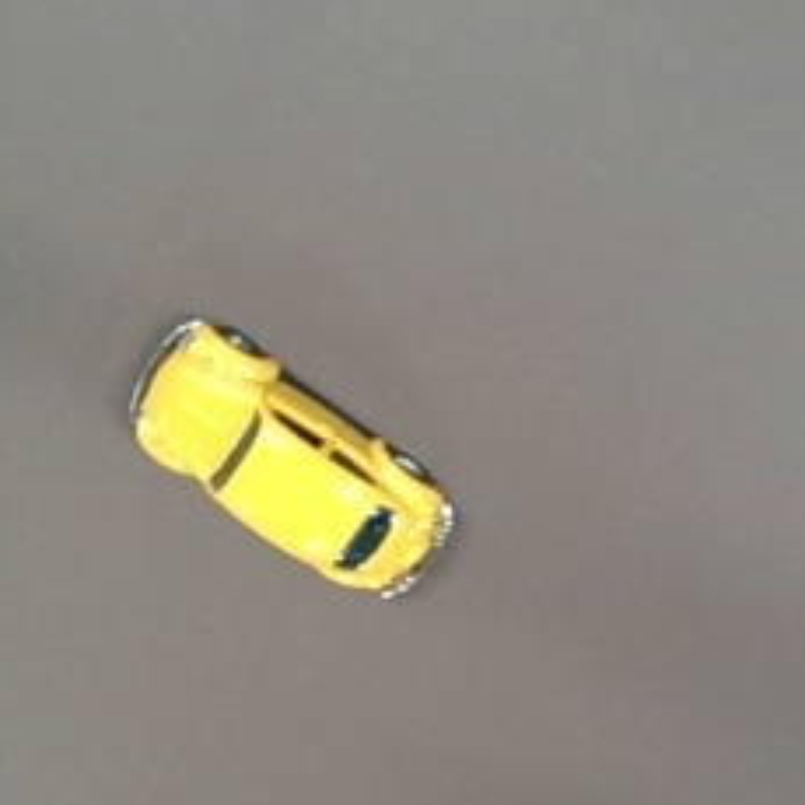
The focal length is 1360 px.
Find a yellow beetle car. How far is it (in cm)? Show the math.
Pixel: (313, 481)
Endpoints: (150, 361), (429, 561)
Apparent size = √((429 − 150)² + (561 − 361)²) = 343 px
Real size ≈ 11.1 cm
Distance = focal length × real size ÷ apparent size = 1360 × 11.1 ÷ 343 = 44.0 cm
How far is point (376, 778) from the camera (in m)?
0.496
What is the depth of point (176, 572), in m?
0.478
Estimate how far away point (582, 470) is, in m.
0.450
